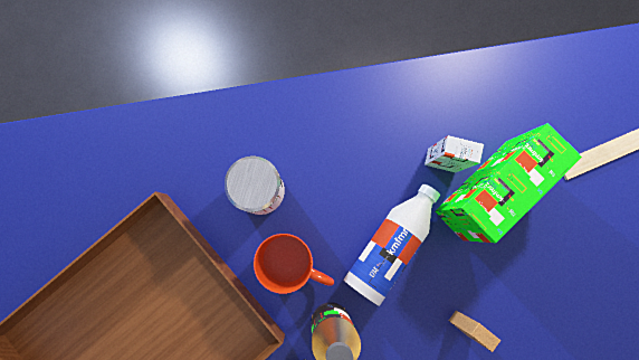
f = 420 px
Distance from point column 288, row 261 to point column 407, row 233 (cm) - 18.4 centimetres
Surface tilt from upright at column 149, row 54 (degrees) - 90 deg
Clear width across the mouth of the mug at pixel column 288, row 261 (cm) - 7.6 centimetres
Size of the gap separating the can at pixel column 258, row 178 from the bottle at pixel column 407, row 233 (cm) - 14.3 centimetres
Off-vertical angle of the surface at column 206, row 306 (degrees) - 90 deg
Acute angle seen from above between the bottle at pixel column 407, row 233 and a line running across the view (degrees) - 55 deg
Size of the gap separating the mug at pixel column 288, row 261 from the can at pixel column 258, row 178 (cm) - 3.6 centimetres
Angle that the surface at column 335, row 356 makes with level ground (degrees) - 1 deg
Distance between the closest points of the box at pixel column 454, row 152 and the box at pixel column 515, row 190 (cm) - 2.0 centimetres
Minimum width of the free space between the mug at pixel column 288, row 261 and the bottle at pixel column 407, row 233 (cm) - 1.6 centimetres
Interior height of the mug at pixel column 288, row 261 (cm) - 7.9 centimetres
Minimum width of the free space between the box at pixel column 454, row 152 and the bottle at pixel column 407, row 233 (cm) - 3.6 centimetres
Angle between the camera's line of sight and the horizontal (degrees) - 83 deg
